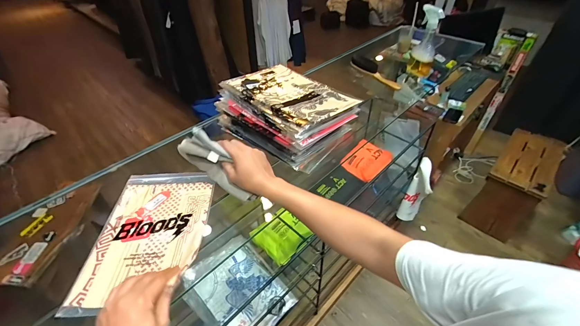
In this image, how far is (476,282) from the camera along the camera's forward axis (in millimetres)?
275

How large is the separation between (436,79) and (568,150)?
0.981 metres

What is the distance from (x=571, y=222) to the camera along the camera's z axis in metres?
1.866

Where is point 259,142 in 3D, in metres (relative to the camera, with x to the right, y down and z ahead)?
(-0.076, -0.051, 0.680)

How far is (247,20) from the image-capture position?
99.44 inches

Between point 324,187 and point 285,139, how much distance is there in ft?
2.484

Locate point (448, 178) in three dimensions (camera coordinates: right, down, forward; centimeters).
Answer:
(118.2, 11.5, 202.3)

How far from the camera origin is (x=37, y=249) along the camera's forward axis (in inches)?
50.00

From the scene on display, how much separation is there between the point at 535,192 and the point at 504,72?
0.791 m

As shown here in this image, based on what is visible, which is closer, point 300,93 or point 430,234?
point 300,93

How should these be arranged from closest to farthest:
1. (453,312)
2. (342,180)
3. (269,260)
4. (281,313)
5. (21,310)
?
(453,312), (281,313), (269,260), (342,180), (21,310)

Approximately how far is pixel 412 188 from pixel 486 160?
1.076 m

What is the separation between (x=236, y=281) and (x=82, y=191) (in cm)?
108.6

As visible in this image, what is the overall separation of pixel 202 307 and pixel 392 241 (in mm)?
801

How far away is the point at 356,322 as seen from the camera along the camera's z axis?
142.4cm

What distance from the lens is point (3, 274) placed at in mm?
1183

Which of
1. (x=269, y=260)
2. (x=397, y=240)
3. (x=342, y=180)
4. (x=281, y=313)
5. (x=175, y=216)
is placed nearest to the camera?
(x=397, y=240)

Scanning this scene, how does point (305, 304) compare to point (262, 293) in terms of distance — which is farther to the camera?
point (305, 304)

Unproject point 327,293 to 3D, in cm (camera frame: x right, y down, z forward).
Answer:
(19.1, 66.0, 136.9)

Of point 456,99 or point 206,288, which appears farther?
point 456,99

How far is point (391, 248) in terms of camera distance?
42.9 cm

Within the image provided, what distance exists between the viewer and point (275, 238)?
44.54 inches

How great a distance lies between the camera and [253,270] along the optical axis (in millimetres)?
1026
